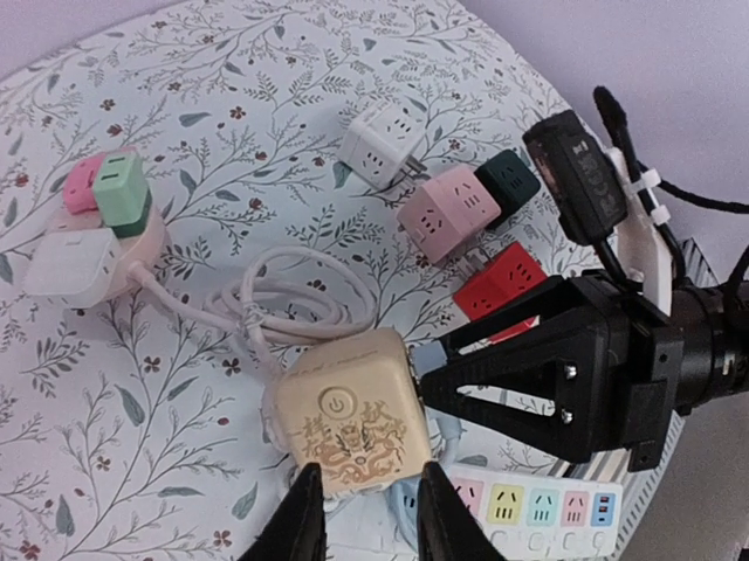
Moving the plug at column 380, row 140 toward the beige cube socket: up or down, as seen in the picture? -> down
Answer farther or closer: relative to the camera, which way must the plug move to reach the beige cube socket? -> closer
